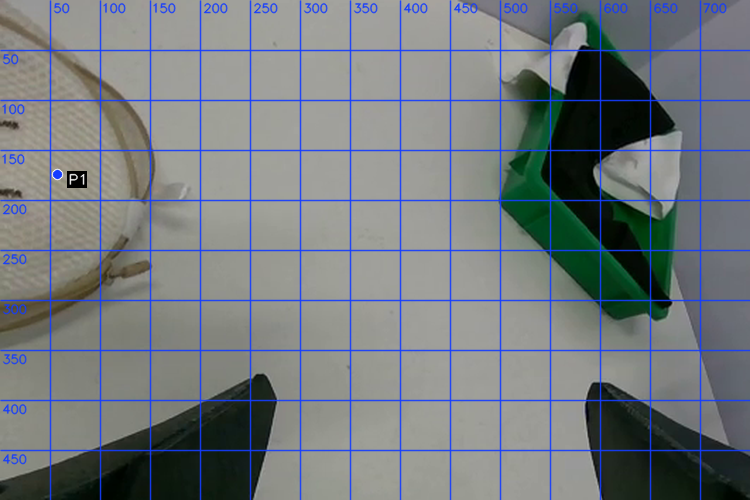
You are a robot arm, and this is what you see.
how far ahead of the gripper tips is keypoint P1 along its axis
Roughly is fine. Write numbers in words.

Sixteen centimetres.

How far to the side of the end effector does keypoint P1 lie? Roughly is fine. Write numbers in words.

Left twenty centimetres.

